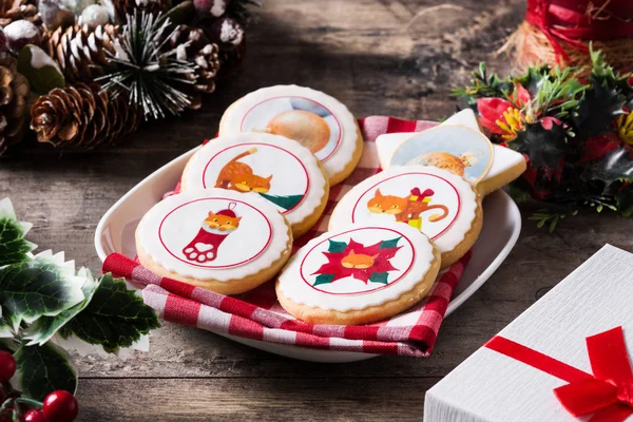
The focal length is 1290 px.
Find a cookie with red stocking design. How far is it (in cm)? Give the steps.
Location: (214, 240)
Opposite edges: (136, 235), (291, 244)
Size in the image = √((291 − 136)² + (244 − 235)²) = 155 px
Real size ≈ 7.1 cm
Distance = focal length × real size / size in the image = 1290 × 7.1 / 155 = 59.1 cm
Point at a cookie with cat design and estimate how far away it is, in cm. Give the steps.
Location: (358, 274)
Opposite edges: (277, 293), (438, 255)
Size in the image = √((438 − 277)² + (293 − 255)²) = 165 px
Real size ≈ 7.2 cm
Distance = focal length × real size / size in the image = 1290 × 7.2 / 165 = 56.3 cm
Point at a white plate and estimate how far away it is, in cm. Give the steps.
Location: (171, 174)
Opposite edges: (98, 228), (500, 263)
Size in the image = √((500 − 98)² + (263 − 228)²) = 404 px
Real size ≈ 19.3 cm
Distance = focal length × real size / size in the image = 1290 × 19.3 / 404 = 61.6 cm
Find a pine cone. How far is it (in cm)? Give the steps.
Location: (82, 117)
Opposite edges: (31, 116), (140, 117)
Size in the image = √((140 − 31)² + (117 − 116)²) = 109 px
Real size ≈ 5.9 cm
Distance = focal length × real size / size in the image = 1290 × 5.9 / 109 = 69.8 cm
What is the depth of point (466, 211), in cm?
59.6
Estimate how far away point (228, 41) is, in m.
0.76
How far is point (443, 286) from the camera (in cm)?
56.9
